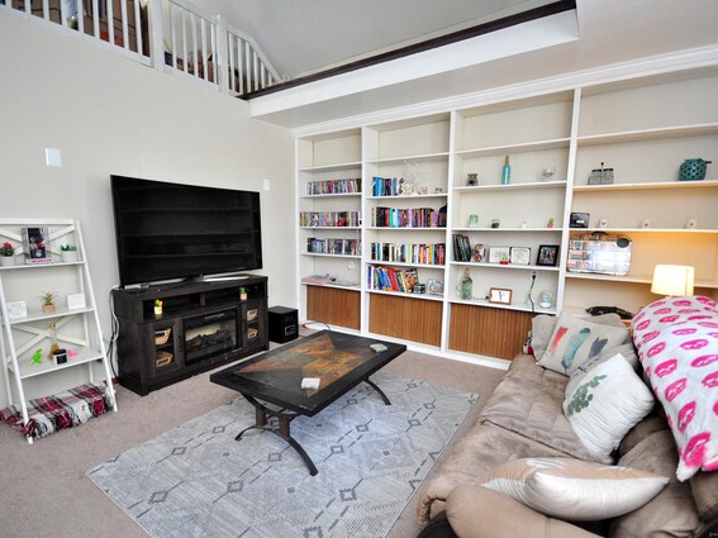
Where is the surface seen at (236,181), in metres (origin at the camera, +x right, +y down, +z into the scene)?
(-1.31, -0.93, 3.82)

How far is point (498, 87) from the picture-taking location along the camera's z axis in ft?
10.3

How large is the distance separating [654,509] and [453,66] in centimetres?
281

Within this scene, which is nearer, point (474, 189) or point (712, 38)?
point (712, 38)

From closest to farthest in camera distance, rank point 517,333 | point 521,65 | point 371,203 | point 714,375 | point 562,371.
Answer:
point 714,375, point 562,371, point 521,65, point 517,333, point 371,203

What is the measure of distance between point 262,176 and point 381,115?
1.48 meters

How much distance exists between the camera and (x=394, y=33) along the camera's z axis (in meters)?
4.15

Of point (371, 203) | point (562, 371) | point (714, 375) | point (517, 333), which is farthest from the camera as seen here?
point (371, 203)

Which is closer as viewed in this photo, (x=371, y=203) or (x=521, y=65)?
(x=521, y=65)

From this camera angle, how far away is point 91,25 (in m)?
3.24

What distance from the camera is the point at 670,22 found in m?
2.16

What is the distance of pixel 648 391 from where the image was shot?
56.3 inches

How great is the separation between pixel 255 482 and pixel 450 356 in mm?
2336

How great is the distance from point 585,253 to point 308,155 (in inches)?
130

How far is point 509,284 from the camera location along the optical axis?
3.60 meters

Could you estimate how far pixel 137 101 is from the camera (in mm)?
2957

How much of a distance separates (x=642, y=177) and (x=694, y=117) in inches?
19.6

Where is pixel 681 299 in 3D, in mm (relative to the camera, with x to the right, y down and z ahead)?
(1669, 157, 1915)

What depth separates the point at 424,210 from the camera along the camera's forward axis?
12.4 feet

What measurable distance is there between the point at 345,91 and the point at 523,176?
1.84m

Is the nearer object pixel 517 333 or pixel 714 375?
pixel 714 375

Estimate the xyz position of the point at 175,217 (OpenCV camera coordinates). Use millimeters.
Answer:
(-1587, -448, 3088)

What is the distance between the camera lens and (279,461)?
78.6 inches
